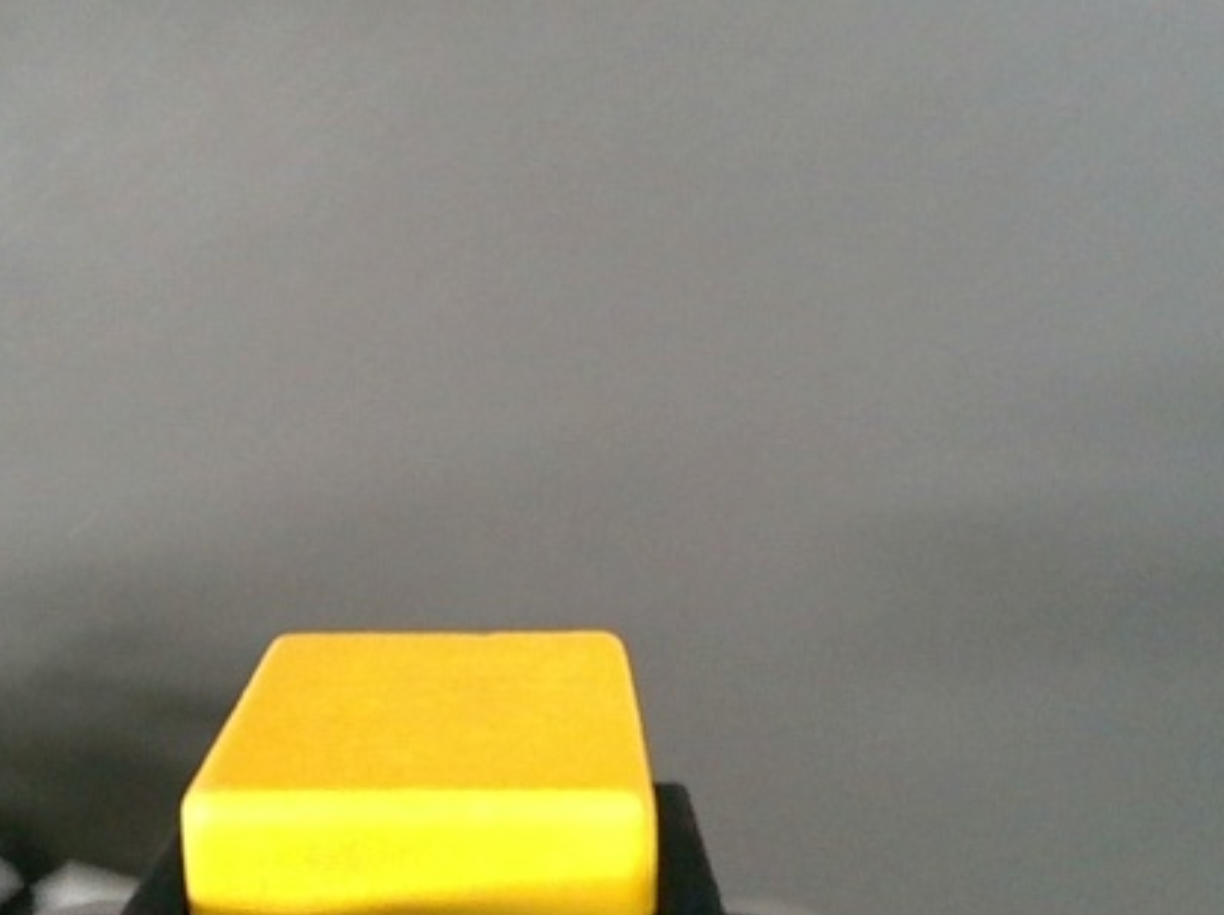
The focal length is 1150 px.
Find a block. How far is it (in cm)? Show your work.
Pixel: (422, 818)
Opposite edges: (191, 897), (653, 897)
Apparent size = 653 − 191 = 462 px
Physical size ≈ 5.1 cm
Distance = focal length × physical size / apparent size = 1150 × 5.1 / 462 = 12.7 cm
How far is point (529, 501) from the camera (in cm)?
43.3
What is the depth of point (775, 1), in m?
0.386
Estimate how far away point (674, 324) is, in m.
0.413
